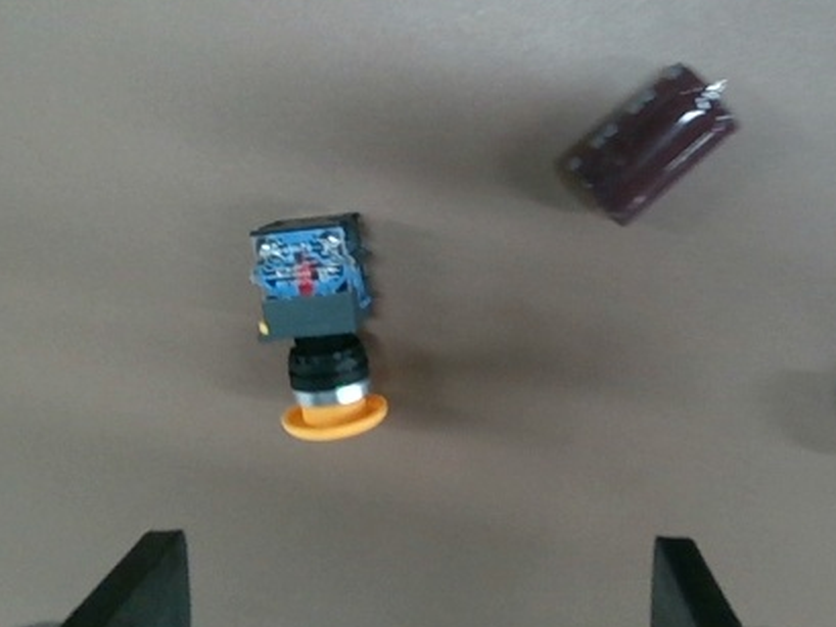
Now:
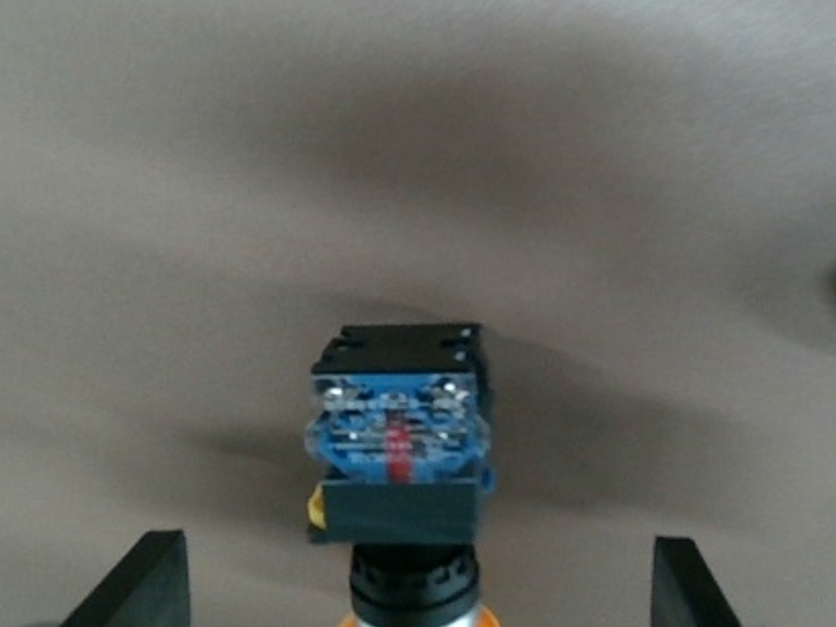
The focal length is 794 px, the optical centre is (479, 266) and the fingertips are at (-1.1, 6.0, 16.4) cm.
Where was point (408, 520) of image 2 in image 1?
[314, 319]
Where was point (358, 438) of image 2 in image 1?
[280, 272]
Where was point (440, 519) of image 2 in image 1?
[332, 317]
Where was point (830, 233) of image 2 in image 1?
[554, 135]
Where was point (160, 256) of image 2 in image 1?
[164, 186]
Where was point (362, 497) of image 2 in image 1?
[286, 308]
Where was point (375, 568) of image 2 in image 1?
[299, 356]
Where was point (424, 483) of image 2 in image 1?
[320, 295]
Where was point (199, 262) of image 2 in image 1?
[187, 187]
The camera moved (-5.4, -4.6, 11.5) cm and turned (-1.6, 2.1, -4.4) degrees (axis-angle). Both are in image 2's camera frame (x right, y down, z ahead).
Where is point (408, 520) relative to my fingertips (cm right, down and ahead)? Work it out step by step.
Same point in image 1: (314, 319)
Lens distortion: small
Without the rotation = (314, 319) rotated by (1.6, -2.1, 4.4) degrees = (281, 283)
Parallax in y = 283 - 520 = -237 px
Pixels from centre = 283 - 266 = 17 px
Depth = (focal length * move down - pixels from centre * move ahead) / parallax = (794 * (-4.6) - 17 * 11.5) / (-237) = (-3652.4 - 195.5) / (-237) = -3847.9 / (-237) = 16.2 cm
Right of the camera = (x - centre x) * depth / focal length = (408 - 479) * 16.2 / 794 = -1.4 cm
Down from the camera = (y - centre y) * depth / focal length = (520 - 266) * 16.2 / 794 = 5.2 cm
From the fingertips = (right, down, depth) - fingertips = (-1.4, 5.2, 16.2) - (-1.1, 6.0, 16.4) = (-0.3, -0.8, -0.2) cm
Between the fingers? yes
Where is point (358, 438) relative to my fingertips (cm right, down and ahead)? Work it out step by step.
Same point in image 1: (280, 272)
Lens distortion: small
Without the rotation = (280, 272) rotated by (1.6, -2.1, 4.4) degrees = (250, 233)
Parallax in y = 233 - 438 = -205 px
Pixels from centre = 233 - 266 = -33 px
Depth = (focal length * move down - pixels from centre * move ahead) / parallax = (794 * (-4.6) - (-33) * 11.5) / (-205) = (-3652.4 - (-379.5)) / (-205) = -3272.9 / (-205) = 16.0 cm
Right of the camera = (x - centre x) * depth / focal length = (358 - 479) * 16.0 / 794 = -2.4 cm
Down from the camera = (y - centre y) * depth / focal length = (438 - 266) * 16.0 / 794 = 3.5 cm
From the fingertips = (right, down, depth) - fingertips = (-2.4, 3.5, 16.0) - (-1.1, 6.0, 16.4) = (-1.3, -2.5, -0.4) cm
Between the fingers? no
